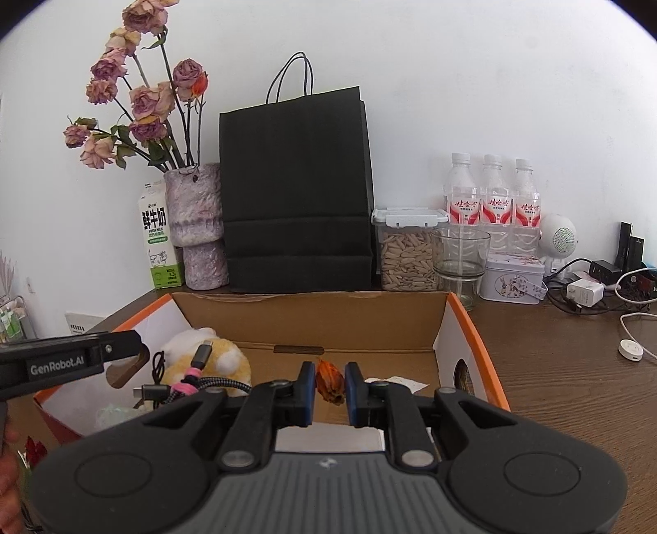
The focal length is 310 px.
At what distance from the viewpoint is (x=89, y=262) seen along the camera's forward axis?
0.79m

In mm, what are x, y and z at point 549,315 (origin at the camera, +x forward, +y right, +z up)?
(366, 324, -28)

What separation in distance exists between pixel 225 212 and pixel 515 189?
518 millimetres

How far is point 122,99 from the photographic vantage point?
553mm

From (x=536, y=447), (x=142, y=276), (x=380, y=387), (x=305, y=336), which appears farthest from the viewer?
(x=142, y=276)

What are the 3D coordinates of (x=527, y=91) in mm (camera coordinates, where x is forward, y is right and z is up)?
(390, 376, 389)

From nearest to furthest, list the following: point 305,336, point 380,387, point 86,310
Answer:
point 380,387
point 305,336
point 86,310

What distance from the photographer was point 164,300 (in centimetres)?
33.5

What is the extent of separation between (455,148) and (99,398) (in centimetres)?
62.7

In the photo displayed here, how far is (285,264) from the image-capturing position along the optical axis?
0.51m

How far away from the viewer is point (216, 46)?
47.1 centimetres

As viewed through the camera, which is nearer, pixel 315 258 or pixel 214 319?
pixel 214 319

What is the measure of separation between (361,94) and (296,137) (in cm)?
17.2

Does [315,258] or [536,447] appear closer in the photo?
[536,447]

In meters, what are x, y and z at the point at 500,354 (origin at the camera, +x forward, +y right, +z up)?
(0.303, 0.193, -0.066)

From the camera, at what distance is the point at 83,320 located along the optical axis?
0.91 m

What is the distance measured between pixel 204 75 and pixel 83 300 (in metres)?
0.97

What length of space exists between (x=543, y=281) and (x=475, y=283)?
0.14m

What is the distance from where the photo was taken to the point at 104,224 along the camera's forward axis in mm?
713

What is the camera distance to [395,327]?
316mm

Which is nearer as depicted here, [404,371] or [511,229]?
[404,371]

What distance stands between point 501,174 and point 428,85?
8.24 inches

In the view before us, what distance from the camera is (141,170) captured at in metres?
0.62
